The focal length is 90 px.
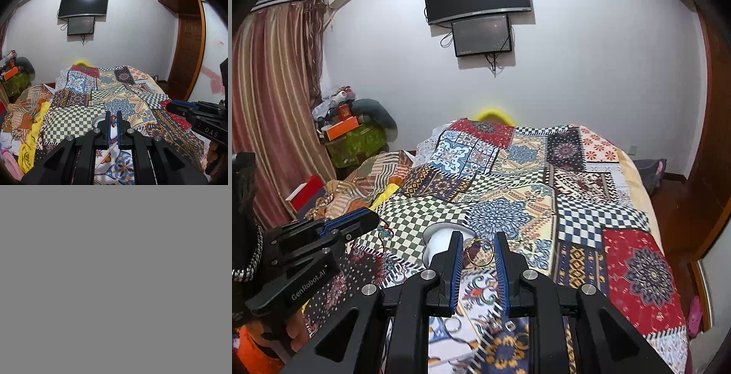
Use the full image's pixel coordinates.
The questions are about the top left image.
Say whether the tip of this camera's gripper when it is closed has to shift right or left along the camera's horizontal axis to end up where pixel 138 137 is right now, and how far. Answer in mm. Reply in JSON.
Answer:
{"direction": "right", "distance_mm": 22}

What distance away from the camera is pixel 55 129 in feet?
0.79

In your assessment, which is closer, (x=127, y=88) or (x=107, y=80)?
(x=127, y=88)

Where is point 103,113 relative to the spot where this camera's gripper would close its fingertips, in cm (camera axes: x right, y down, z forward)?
(-4.4, 5.0, 20.5)

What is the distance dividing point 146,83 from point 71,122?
0.62 metres

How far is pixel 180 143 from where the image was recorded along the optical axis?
174mm

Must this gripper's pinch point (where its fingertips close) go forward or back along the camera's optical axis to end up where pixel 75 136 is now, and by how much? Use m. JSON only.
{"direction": "forward", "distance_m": 0.105}

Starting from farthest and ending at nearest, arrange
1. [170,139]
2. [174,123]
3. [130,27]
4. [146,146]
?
[130,27]
[174,123]
[170,139]
[146,146]

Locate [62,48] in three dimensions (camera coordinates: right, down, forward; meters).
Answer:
(-0.794, -0.670, 1.054)

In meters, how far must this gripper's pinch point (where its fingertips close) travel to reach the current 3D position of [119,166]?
0.16

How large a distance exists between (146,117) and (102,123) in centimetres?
24.2

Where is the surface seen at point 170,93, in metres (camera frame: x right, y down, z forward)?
(1.396, 0.039, 1.876)

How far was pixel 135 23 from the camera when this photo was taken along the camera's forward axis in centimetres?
115.2

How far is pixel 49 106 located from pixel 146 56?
5.730ft

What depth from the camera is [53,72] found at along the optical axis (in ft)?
3.89

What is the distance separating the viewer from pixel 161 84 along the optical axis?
2.03 metres

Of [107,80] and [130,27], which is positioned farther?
[130,27]

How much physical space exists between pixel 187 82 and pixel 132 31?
1.48 m

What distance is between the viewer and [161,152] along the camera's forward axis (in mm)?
48

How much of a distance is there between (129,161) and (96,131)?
0.16 meters

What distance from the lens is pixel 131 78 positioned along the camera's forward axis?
2.408ft

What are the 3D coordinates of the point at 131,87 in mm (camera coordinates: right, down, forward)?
(107, -26, 541)

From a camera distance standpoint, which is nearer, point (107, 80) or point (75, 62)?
point (107, 80)

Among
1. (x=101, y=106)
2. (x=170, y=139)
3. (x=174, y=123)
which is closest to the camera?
(x=170, y=139)

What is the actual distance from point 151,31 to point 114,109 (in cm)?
171.4

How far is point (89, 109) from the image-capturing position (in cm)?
35.0

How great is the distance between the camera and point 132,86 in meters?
0.56
